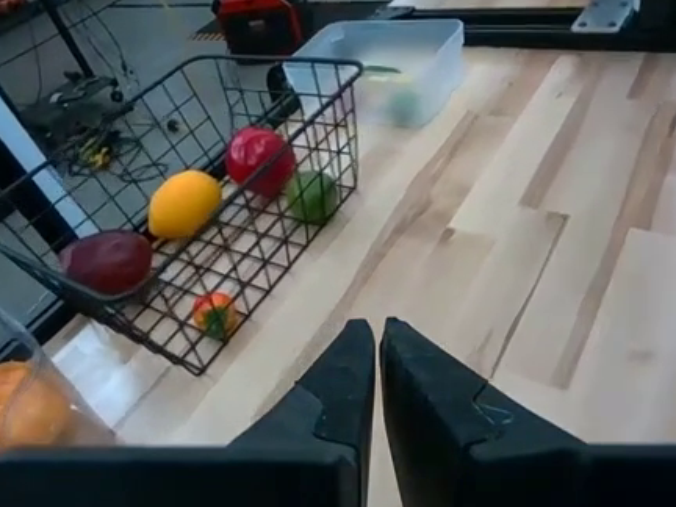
With respect to the gripper, is the red tomato at (257, 146) located on the left or on the right? Reply in plain English.
Answer: The side of the gripper that the red tomato at (257, 146) is on is the left.
How deep is the red tomato at (257, 146) relative to the fingertips, in the gripper's pointing direction? Reply in plain English.
Answer: The fingertips would draw level with the red tomato at (257, 146) after a forward move of 399 mm.
